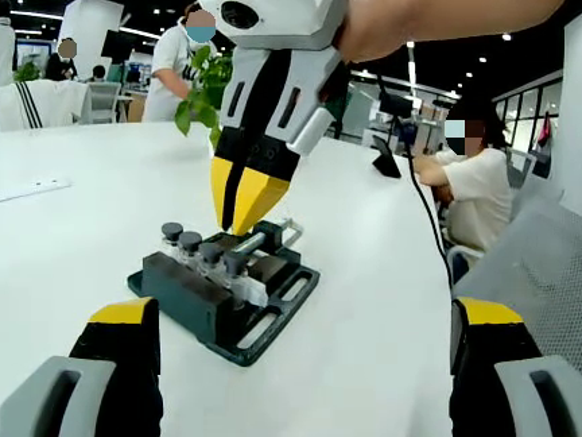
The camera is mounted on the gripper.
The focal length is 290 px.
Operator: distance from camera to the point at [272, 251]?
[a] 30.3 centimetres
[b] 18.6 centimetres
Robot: a
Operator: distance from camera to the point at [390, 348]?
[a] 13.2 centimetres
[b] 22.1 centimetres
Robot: b
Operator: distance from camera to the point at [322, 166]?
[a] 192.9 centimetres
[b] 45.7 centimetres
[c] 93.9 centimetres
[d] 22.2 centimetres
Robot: c
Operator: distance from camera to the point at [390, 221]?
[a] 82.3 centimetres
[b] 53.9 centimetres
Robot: b
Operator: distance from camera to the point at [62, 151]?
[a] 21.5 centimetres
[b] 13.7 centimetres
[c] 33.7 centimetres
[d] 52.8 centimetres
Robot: d
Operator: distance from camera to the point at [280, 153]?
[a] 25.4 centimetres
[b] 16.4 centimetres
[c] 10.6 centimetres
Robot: b
